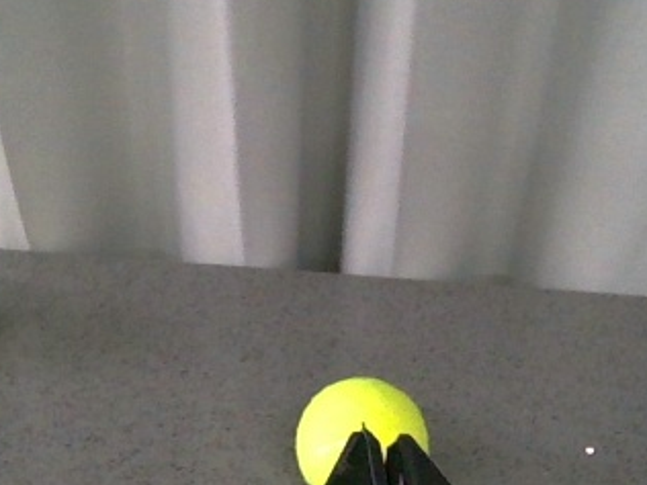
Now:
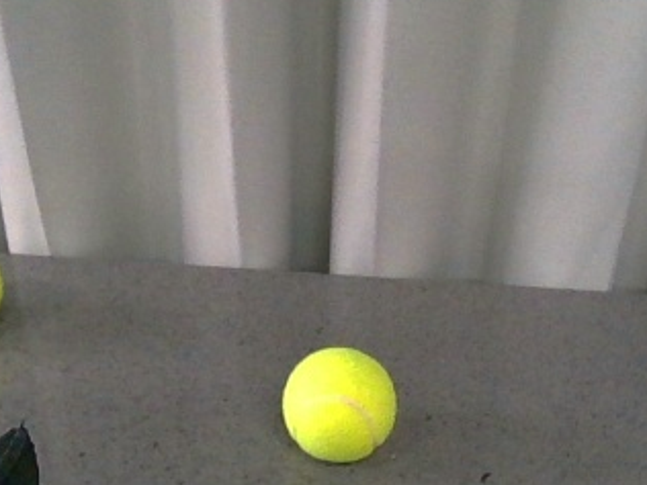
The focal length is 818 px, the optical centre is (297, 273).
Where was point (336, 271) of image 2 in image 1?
[351, 270]
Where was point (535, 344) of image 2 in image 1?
[576, 361]
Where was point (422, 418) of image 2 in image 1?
[454, 453]
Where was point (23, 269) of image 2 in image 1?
out of view
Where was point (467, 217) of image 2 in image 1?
[497, 212]
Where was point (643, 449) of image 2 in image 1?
out of view
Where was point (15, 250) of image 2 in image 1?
out of view
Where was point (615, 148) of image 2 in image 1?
out of view
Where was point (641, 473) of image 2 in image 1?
out of view
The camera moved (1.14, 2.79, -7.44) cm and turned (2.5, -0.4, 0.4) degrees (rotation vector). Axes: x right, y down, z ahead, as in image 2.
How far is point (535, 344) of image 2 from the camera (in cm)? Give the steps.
Same point in image 1: (576, 361)
Lens distortion: small
Without the rotation = (576, 361) rotated by (-2.5, 0.4, -0.4) degrees = (585, 396)
Disparity in y = 396 - 344 = 52 px
Pixels from centre = 396 - 273 = 123 px
Depth = (focal length * move down - pixels from centre * move ahead) / disparity = (818 * 2.79 - 123 * (-7.44)) / 52 = (2282.22 - (-915.12)) / 52 = 3197.34 / 52 = 61.5 cm
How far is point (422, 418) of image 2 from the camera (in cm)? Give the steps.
Same point in image 1: (454, 453)
Lens distortion: small
Without the rotation = (454, 453) rotated by (-2.5, 0.4, -0.4) degrees = (463, 490)
Disparity in y = 490 - 418 = 72 px
Pixels from centre = 490 - 273 = 217 px
Depth = (focal length * move down - pixels from centre * move ahead) / disparity = (818 * 2.79 - 217 * (-7.44)) / 72 = (2282.22 - (-1614.48)) / 72 = 3896.7 / 72 = 54.1 cm
